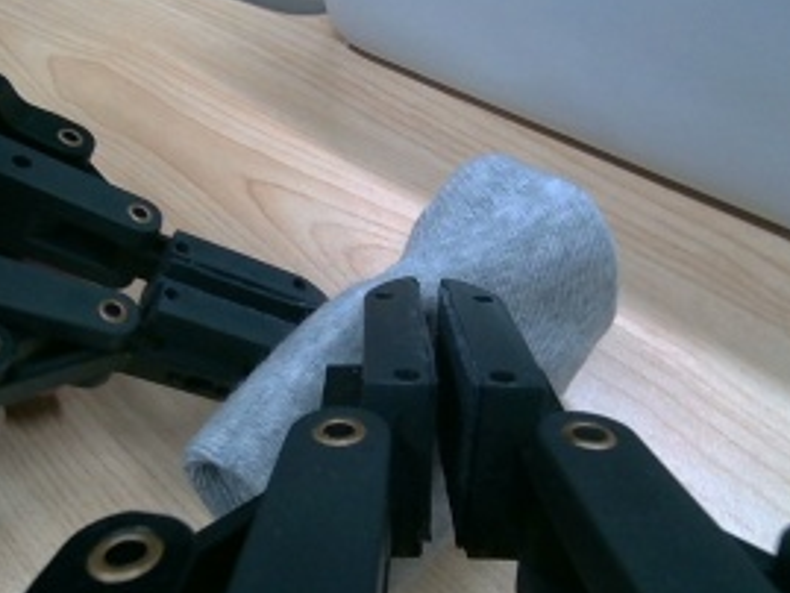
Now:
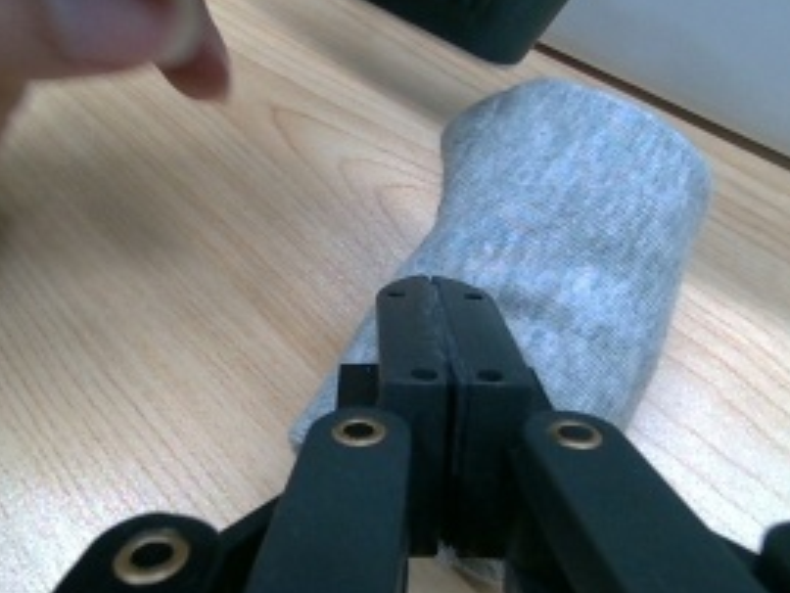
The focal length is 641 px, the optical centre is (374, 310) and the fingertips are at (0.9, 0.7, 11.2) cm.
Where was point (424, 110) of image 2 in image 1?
[383, 172]
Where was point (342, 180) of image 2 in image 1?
[314, 245]
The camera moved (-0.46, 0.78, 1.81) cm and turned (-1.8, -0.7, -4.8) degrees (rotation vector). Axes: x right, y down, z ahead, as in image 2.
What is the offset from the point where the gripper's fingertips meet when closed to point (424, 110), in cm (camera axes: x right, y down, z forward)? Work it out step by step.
In image 1: (383, 172)
Lens distortion: small
Without the rotation = (383, 172) rotated by (1.8, 0.7, 4.8) degrees = (403, 152)
Shift in y = 152 - 110 = 42 px
Pixels from centre = 152 - 310 = -158 px
Depth = (focal length × move down - pixels from centre × move ahead) / shift = (641 × 0.78 - (-158) × 1.81) / 42 = (499.98 - (-285.98)) / 42 = 785.96 / 42 = 18.7 cm
Right of the camera = (x - centre x) × depth / focal length = (424 - 374) × 18.7 / 641 = 1.5 cm
Down from the camera = (y - centre y) × depth / focal length = (110 - 310) × 18.7 / 641 = -5.8 cm
From the fingertips = (right, down, depth) - fingertips = (1.5, -5.8, 18.7) - (0.9, 0.7, 11.2) = (0.6, -6.5, 7.5) cm
Is that point where the fingertips would close? no
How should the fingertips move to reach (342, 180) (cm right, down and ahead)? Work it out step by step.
In image 1: (314, 245)
Lens distortion: small
Without the rotation = (314, 245) rotated by (1.8, 0.7, 4.8) degrees = (328, 220)
Shift in y = 220 - 180 = 40 px
Pixels from centre = 220 - 310 = -90 px
Depth = (focal length × move down - pixels from centre × move ahead) / shift = (641 × 0.78 - (-90) × 1.81) / 40 = (499.98 - (-162.9)) / 40 = 662.88 / 40 = 16.6 cm
Right of the camera = (x - centre x) × depth / focal length = (342 - 374) × 16.6 / 641 = -0.8 cm
Down from the camera = (y - centre y) × depth / focal length = (180 - 310) × 16.6 / 641 = -3.4 cm
From the fingertips = (right, down, depth) - fingertips = (-0.8, -3.4, 16.6) - (0.9, 0.7, 11.2) = (-1.7, -4.1, 5.4) cm
Is that point where the fingertips would close? no
